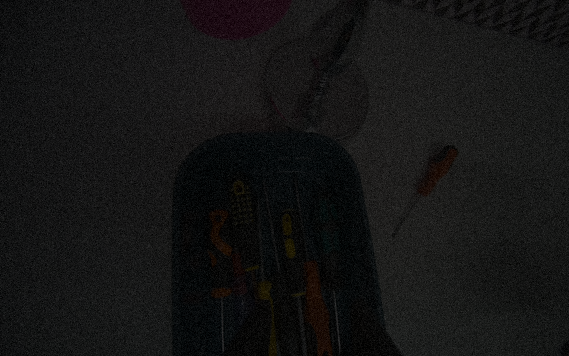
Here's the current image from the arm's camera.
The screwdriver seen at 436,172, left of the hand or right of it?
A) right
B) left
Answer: A
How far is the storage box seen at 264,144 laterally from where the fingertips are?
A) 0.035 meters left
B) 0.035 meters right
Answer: A
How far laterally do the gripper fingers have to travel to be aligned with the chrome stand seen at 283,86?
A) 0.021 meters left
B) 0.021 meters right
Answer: A
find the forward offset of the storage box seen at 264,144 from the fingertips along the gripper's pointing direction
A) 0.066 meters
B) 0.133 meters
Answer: B
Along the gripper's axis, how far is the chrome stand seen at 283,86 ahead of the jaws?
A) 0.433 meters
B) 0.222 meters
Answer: B
